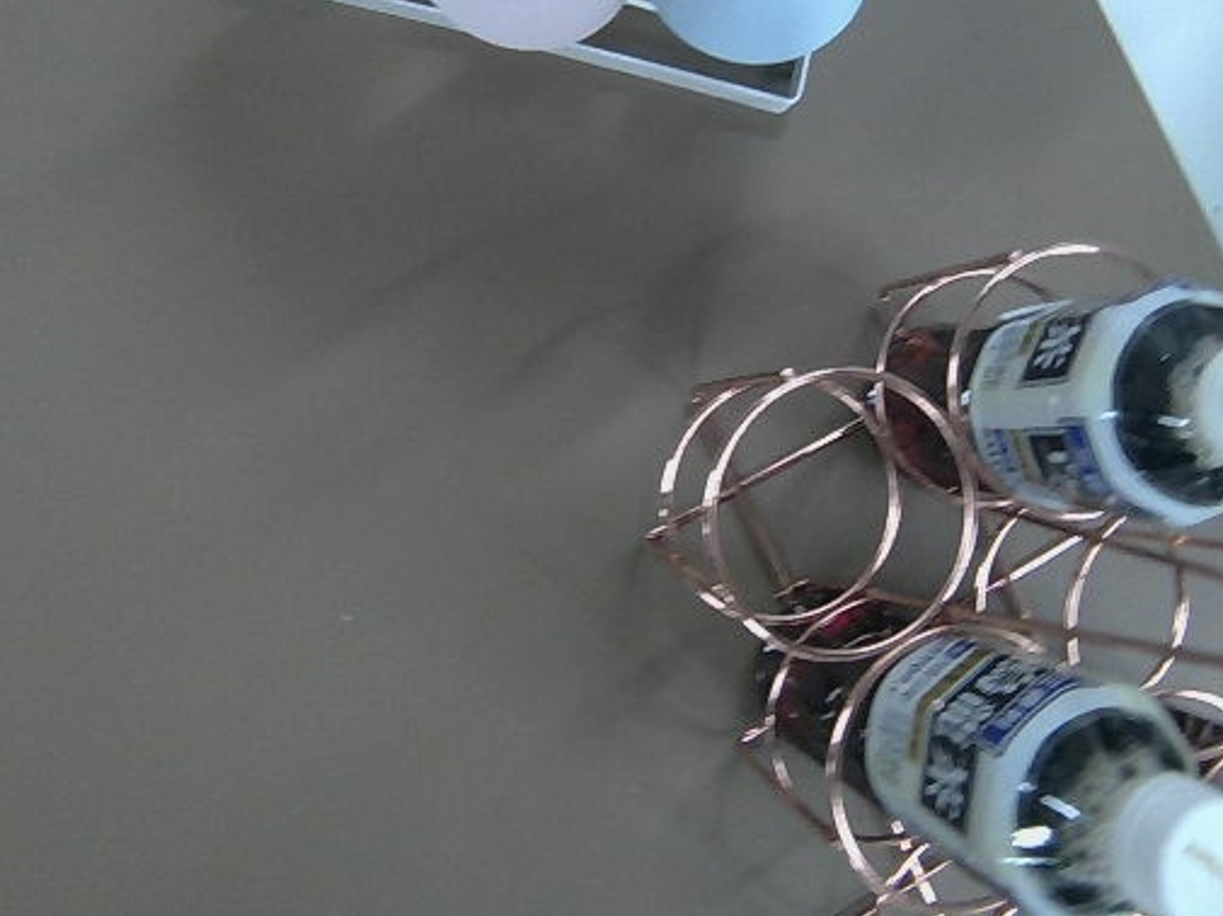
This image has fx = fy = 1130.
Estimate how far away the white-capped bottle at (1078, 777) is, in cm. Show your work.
Physical span ≈ 6.4 cm
Endpoints: (997, 886), (1142, 692)
Apparent span = √((1142 - 997)² + (886 - 692)²) = 242 px
Depth = focal length · physical span / apparent span = 1130 · 6.4 / 242 = 29.9 cm
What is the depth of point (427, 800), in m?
0.42
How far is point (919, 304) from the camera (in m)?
0.45
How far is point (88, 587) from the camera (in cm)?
40.4
